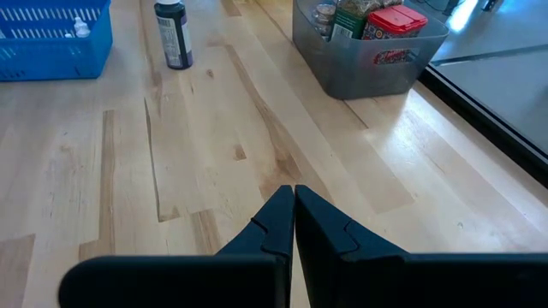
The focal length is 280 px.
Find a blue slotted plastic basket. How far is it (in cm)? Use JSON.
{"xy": [43, 56], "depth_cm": 30.4}
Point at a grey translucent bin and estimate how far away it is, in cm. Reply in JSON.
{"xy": [353, 78], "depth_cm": 32.3}
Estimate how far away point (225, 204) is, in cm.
24.0
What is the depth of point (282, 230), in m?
0.069
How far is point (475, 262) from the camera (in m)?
0.035
